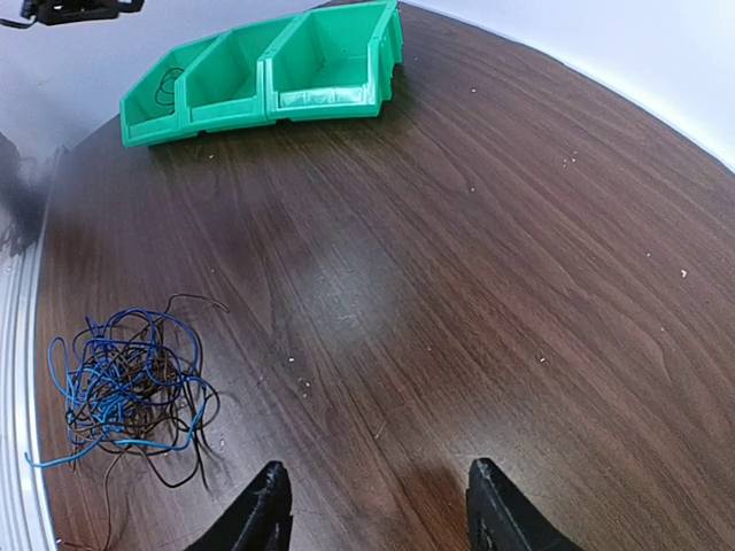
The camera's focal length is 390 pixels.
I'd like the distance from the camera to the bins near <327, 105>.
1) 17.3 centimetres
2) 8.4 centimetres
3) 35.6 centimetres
3)

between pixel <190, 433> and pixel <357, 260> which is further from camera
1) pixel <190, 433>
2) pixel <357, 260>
2)

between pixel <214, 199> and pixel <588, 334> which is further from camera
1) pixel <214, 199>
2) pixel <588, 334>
1)

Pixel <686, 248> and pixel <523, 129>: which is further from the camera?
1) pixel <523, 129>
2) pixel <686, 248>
1)

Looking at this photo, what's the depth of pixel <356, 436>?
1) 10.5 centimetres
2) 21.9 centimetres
2)

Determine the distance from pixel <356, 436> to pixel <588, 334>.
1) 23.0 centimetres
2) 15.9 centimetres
2)

